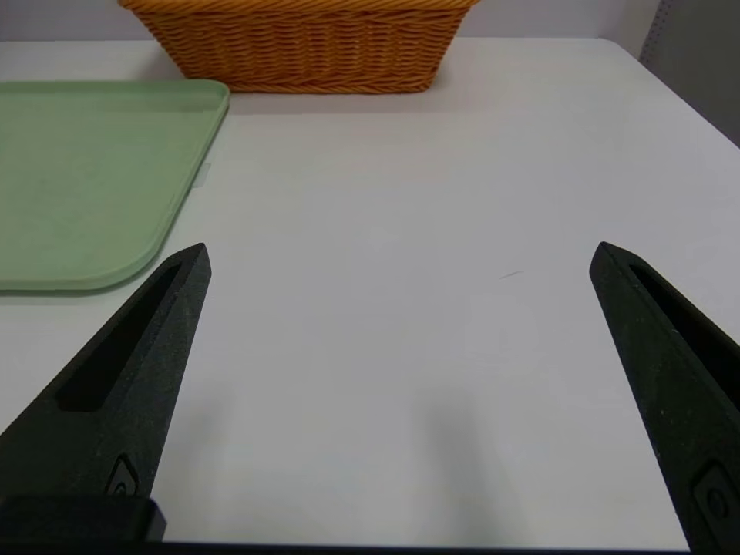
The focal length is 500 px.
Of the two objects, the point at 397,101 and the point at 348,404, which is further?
the point at 397,101

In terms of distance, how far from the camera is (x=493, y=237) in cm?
29.4

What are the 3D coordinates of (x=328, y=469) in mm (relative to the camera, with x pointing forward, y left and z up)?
(187, 16, -72)

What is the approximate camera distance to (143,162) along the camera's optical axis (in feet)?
1.16

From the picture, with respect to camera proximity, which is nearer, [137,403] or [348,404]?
[137,403]

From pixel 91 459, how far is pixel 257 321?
18.0 centimetres

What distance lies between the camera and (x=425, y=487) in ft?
0.60

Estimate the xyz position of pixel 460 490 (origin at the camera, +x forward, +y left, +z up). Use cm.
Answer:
(18.1, -3.3, -7.7)

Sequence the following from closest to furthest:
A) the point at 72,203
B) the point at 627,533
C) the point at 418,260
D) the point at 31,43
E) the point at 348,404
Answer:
the point at 627,533 < the point at 348,404 < the point at 418,260 < the point at 72,203 < the point at 31,43

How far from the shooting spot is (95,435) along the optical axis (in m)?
0.07

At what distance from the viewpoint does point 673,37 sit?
2.068 ft

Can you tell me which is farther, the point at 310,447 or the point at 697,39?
the point at 697,39

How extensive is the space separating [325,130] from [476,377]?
25.0 centimetres

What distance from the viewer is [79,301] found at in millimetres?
251

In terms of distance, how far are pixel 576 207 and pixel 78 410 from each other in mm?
304

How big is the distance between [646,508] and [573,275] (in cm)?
12.4

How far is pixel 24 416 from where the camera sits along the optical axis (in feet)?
0.23

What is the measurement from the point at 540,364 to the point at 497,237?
93 mm

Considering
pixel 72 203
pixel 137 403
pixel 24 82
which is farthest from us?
pixel 24 82

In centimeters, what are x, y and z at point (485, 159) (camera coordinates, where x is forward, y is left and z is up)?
(36.1, -8.2, 8.4)

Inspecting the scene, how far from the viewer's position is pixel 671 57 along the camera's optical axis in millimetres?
647

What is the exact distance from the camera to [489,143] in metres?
0.38

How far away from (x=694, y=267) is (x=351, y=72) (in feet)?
1.00
